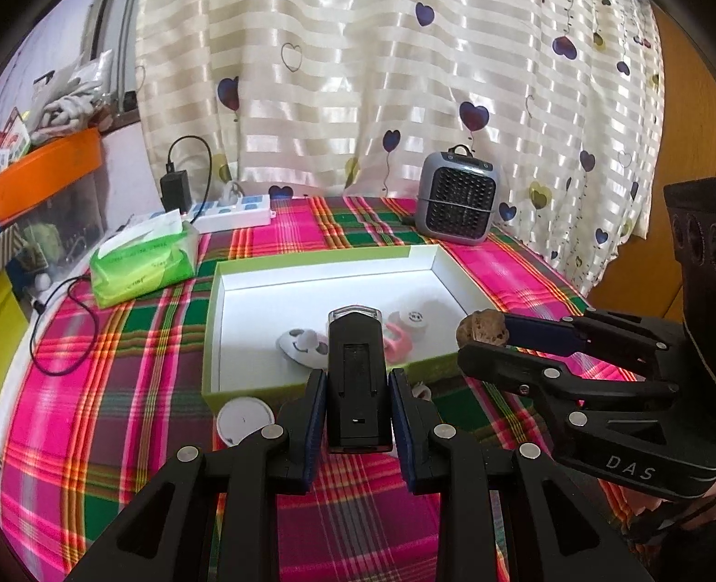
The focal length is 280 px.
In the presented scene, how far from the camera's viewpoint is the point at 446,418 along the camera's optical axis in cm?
18.4

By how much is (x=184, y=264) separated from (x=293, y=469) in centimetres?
27.2

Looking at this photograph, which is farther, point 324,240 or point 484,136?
point 484,136

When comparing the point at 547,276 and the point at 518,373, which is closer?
the point at 518,373

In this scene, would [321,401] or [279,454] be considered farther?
[321,401]

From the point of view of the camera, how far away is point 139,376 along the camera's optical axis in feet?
0.581

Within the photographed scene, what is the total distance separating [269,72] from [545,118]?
1.947 feet

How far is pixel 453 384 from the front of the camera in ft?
0.686

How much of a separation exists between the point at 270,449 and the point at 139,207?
58.0 centimetres

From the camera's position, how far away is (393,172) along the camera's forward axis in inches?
20.46

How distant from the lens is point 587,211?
649mm

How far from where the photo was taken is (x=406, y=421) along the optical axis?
8.4 cm

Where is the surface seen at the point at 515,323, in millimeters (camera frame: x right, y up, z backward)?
(87, -17, -138)

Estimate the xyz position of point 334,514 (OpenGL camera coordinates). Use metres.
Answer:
(-0.013, -0.128, -0.126)

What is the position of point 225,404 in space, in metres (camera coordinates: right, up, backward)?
(-0.078, -0.066, -0.144)

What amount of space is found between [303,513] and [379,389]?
0.097 metres

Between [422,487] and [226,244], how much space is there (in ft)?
1.204

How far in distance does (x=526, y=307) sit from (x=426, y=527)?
0.276 meters

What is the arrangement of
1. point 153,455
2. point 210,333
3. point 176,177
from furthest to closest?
point 176,177, point 210,333, point 153,455

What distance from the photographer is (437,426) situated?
0.257 ft

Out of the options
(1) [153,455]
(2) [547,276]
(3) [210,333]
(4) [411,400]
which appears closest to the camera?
(4) [411,400]

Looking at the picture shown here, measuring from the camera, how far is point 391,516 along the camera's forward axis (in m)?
0.126

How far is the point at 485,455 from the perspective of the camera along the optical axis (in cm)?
6.8
